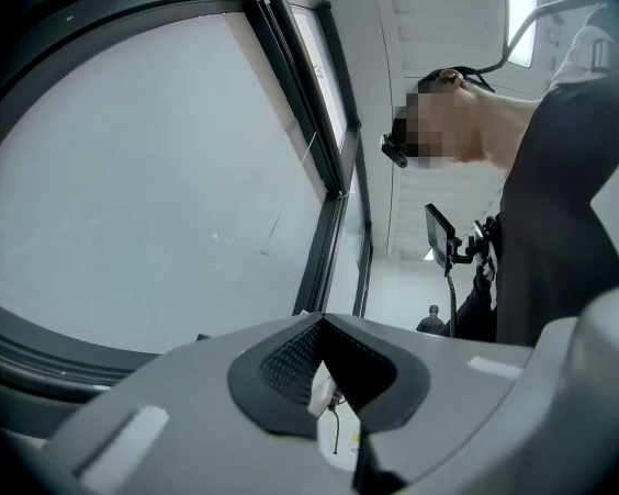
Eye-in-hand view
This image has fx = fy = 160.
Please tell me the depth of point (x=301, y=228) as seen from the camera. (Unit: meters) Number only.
0.693

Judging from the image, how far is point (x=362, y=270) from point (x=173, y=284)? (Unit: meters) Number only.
2.623

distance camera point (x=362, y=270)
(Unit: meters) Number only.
2.613

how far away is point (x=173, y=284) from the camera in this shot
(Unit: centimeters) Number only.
26.0

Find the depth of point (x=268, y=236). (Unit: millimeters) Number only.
509

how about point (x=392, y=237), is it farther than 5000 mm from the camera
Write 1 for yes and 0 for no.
0

